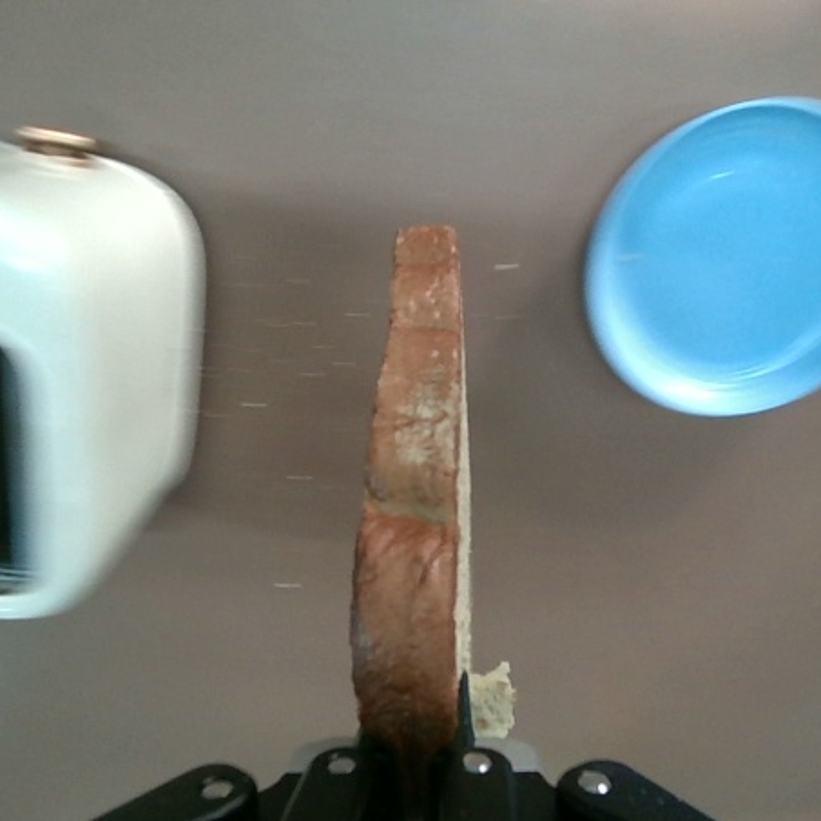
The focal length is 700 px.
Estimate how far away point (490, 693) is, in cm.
16.7
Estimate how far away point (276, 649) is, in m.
0.593
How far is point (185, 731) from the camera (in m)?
0.632
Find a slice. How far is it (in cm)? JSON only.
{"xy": [417, 490], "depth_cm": 12.4}
